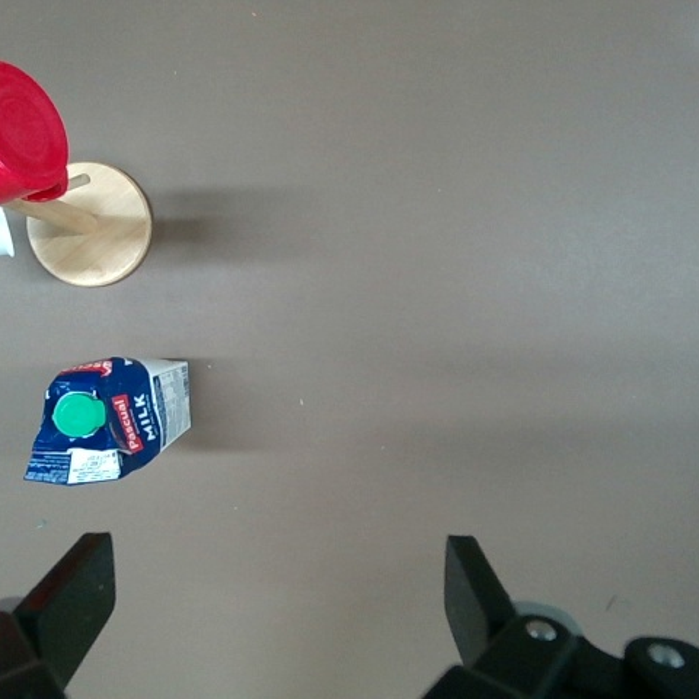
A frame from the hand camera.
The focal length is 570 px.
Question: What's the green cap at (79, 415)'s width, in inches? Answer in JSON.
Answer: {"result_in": 1.4}

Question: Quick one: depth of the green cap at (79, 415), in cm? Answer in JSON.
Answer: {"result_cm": 39.8}

